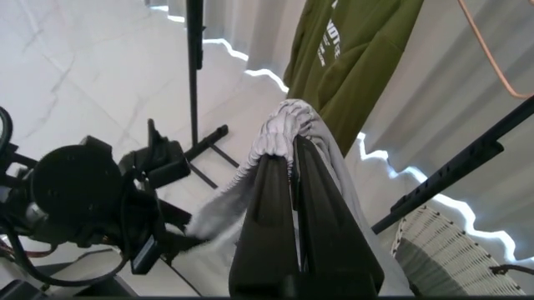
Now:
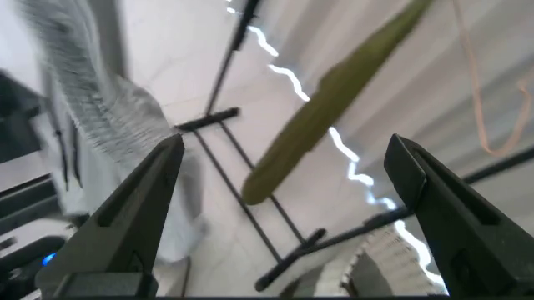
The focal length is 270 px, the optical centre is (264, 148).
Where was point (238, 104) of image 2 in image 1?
[224, 121]
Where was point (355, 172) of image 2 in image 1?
[367, 152]
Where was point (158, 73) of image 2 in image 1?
[134, 117]
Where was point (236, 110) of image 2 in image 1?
[224, 128]
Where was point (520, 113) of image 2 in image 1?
[525, 34]
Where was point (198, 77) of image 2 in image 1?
[175, 108]
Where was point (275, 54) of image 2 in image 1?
[246, 58]
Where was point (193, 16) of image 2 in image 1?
[153, 48]
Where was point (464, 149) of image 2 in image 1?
[474, 92]
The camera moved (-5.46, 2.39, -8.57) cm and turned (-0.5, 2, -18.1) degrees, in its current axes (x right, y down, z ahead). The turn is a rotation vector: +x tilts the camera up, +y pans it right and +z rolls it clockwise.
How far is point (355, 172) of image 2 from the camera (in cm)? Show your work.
Same point in image 1: (367, 152)
Lens distortion: small
Without the rotation = (367, 152) rotated by (0.5, -2, 18.1) degrees = (351, 180)
Shift in y = 180 - 172 = 8 px, too small to triangulate
Estimated depth ≈ 146.3 cm
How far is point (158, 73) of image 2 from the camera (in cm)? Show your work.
Same point in image 1: (134, 117)
Lens distortion: small
Without the rotation = (134, 117) rotated by (0.5, -2, 18.1) degrees = (139, 73)
Shift in x = 139 - 158 = -19 px
Pixels from centre = 139 - 264 = -125 px
Depth = (focal length × move right - pixels from centre × move ahead) / shift = (270 × (-5.46) - (-125) × (-8.57)) / (-19) = (-1474.2 - 1071.25) / (-19) = -2545.45 / (-19) = 134.0 cm
